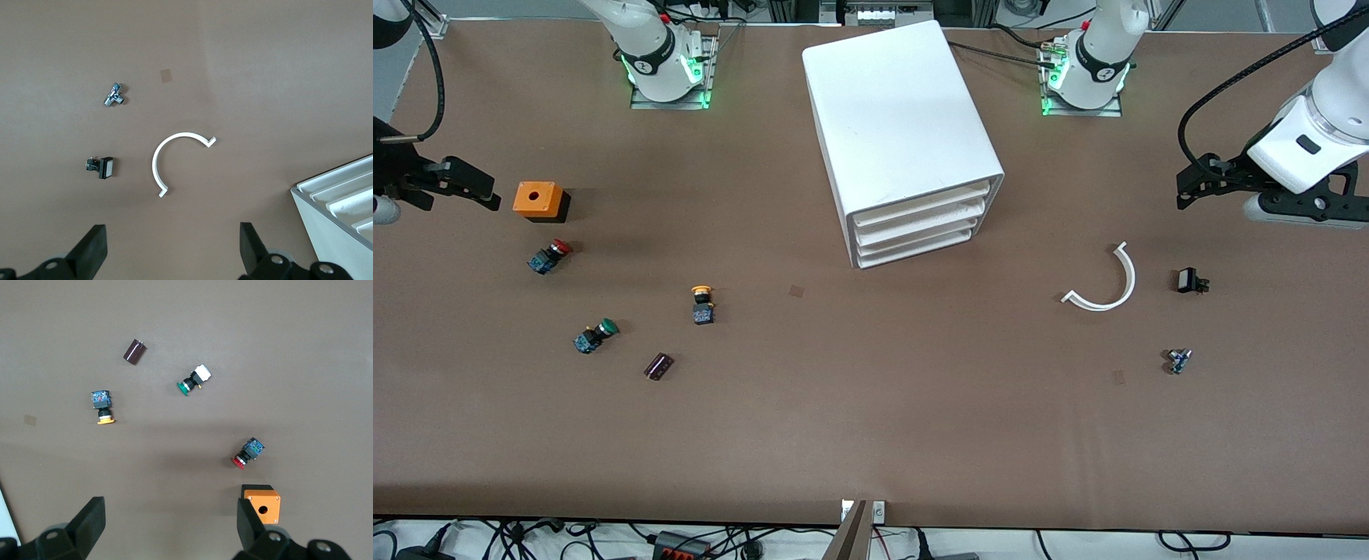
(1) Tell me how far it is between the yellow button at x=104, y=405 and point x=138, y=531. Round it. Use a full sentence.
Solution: Measured in 3D, the distance from the yellow button at x=104, y=405 to point x=138, y=531 is 35 cm.
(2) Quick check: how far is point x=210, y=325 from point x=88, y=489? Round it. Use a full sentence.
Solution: A string stretched from point x=210, y=325 to point x=88, y=489 would measure 52 cm.
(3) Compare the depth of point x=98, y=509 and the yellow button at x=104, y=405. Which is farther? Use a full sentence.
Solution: In this photo, of point x=98, y=509 and the yellow button at x=104, y=405, the more distant one is the yellow button at x=104, y=405.
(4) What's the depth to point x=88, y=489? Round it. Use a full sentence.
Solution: As far as I can tell, point x=88, y=489 is 59 cm from the camera.
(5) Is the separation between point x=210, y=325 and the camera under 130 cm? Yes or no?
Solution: yes
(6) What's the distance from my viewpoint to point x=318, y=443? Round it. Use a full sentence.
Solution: As far as I can tell, point x=318, y=443 is 56 cm from the camera.
